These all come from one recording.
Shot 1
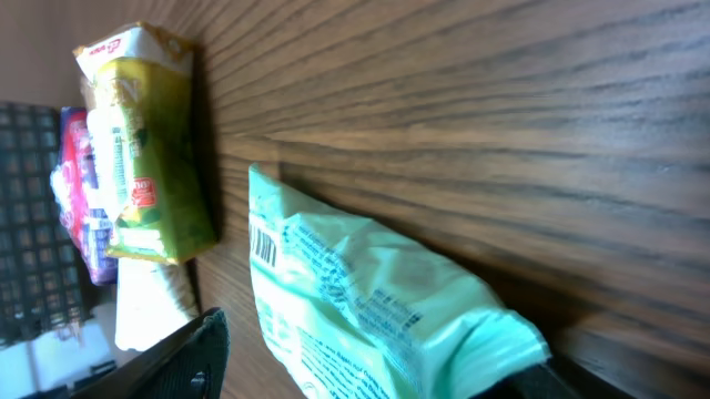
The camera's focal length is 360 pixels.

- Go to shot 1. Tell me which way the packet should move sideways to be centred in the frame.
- Right
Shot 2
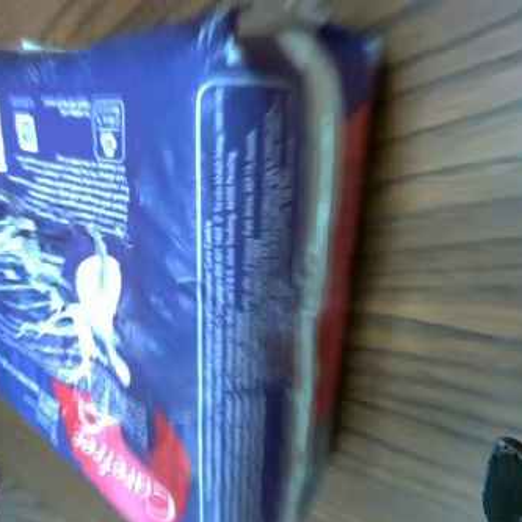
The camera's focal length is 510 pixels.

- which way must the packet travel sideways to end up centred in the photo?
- Right
